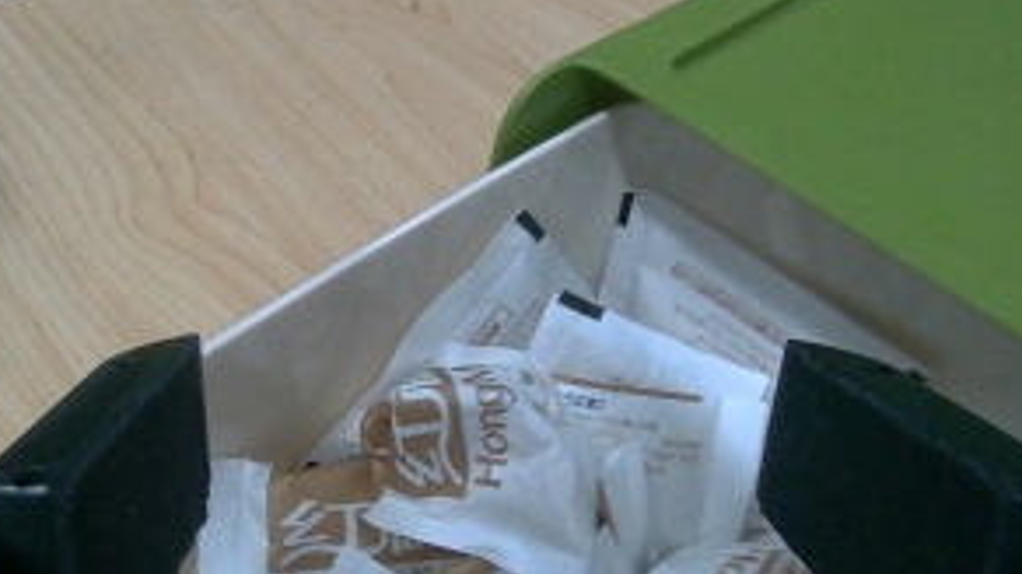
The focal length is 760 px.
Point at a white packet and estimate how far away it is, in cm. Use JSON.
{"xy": [484, 460], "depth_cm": 12.9}
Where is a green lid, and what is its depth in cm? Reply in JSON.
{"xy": [911, 68], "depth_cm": 14.4}
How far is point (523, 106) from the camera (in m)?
0.137
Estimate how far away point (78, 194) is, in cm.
30.0
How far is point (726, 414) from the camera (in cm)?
15.5
